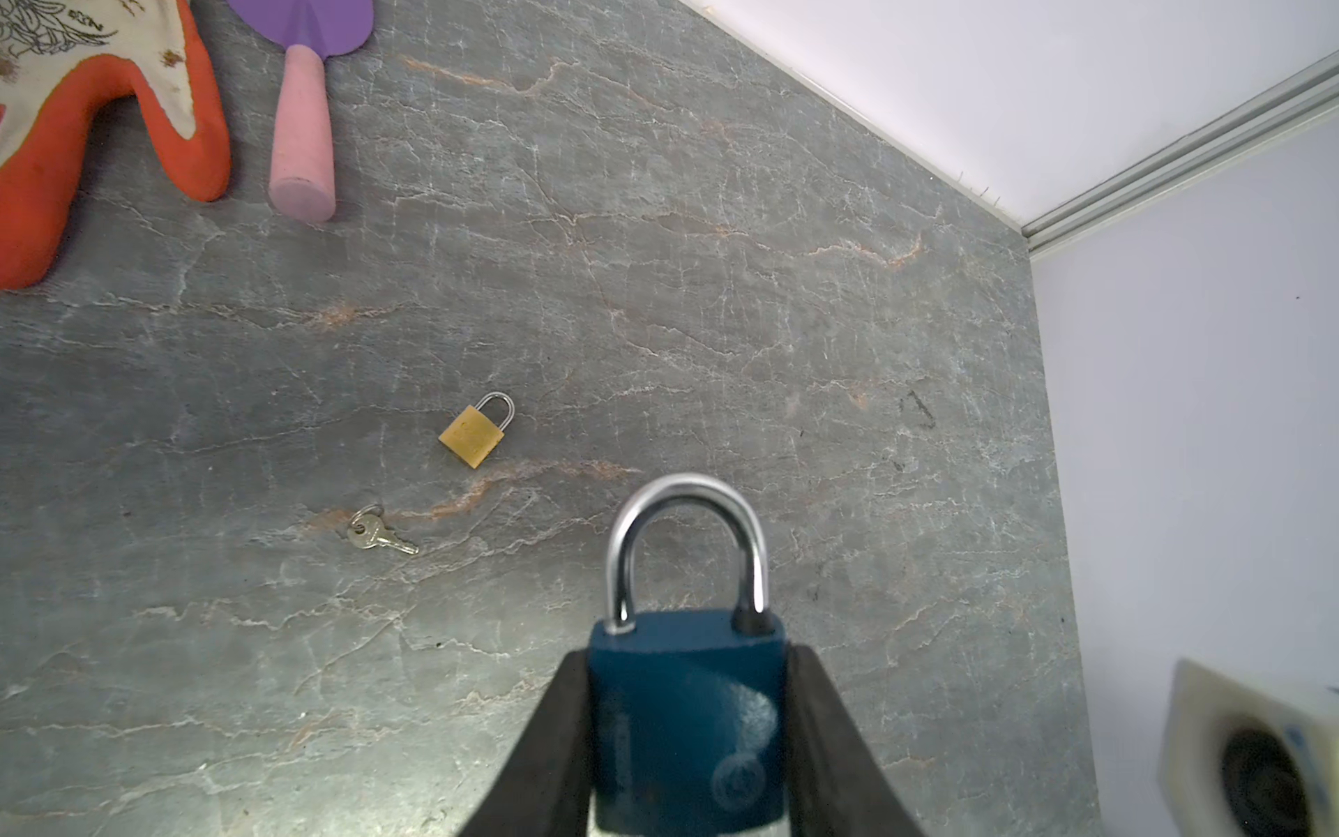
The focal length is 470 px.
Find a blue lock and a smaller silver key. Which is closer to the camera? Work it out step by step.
Blue lock: at (685, 669), depth ≈ 8.2 cm
Smaller silver key: at (369, 533), depth ≈ 23.5 cm
Comparison: 8.2 < 23.5
Closer to the camera: blue lock
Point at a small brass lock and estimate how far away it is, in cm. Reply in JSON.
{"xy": [471, 437], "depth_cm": 25.7}
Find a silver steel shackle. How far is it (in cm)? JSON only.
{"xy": [676, 489], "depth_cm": 8.9}
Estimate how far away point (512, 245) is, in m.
0.304
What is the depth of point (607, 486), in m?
0.296
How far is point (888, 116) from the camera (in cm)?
53.6
